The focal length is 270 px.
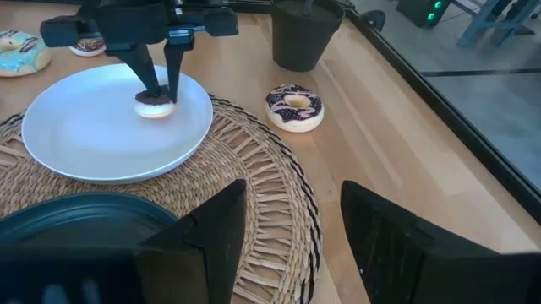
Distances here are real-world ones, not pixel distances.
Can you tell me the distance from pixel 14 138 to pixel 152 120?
0.143 metres

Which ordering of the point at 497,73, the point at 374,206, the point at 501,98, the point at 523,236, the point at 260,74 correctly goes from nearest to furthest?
the point at 374,206, the point at 523,236, the point at 260,74, the point at 501,98, the point at 497,73

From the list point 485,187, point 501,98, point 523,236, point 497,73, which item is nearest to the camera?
point 523,236

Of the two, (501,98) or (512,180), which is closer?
(512,180)

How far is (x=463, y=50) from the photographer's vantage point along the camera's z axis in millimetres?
2954

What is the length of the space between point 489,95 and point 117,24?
3015 millimetres

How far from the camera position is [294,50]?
45.0cm

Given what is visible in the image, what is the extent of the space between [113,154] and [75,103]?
3.84 inches

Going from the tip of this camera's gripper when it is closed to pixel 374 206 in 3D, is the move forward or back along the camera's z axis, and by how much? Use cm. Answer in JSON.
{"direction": "back", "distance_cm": 2.8}

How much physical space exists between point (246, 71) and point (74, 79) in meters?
0.242

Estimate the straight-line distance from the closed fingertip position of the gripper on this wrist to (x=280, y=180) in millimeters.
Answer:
209

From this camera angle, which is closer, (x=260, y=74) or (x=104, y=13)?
(x=104, y=13)

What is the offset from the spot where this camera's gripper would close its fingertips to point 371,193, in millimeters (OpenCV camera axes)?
(24, -5, -16)

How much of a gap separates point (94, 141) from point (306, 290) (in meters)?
0.274

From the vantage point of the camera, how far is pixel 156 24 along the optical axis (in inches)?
9.05

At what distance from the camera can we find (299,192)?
0.310 meters

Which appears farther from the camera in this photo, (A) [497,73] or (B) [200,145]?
(A) [497,73]

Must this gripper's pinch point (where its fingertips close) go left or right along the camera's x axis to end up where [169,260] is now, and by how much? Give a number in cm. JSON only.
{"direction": "left", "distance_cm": 2.6}

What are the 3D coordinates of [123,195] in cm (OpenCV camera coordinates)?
(-12.8, 3.7, 24.0)

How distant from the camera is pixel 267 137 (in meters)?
0.359

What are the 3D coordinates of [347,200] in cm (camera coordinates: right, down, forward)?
(2.7, 1.7, 9.8)

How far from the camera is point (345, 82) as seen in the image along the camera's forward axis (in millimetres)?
486

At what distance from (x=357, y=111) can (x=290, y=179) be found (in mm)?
187

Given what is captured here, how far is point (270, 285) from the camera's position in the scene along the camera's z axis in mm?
241

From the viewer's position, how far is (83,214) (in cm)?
23.2

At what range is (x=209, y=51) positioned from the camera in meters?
0.485

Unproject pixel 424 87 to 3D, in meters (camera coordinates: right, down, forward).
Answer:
(0.275, -0.117, 0.488)
